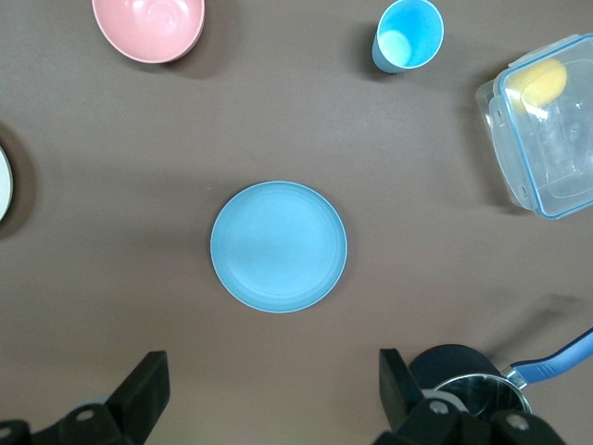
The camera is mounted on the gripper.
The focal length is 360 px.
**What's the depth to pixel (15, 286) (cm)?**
55.8

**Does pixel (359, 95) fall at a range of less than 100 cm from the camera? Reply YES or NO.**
YES.

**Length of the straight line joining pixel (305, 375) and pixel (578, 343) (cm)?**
39.5

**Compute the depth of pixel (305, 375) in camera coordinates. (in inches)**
23.2

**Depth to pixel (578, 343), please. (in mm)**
485

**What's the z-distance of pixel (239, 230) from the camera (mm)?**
536

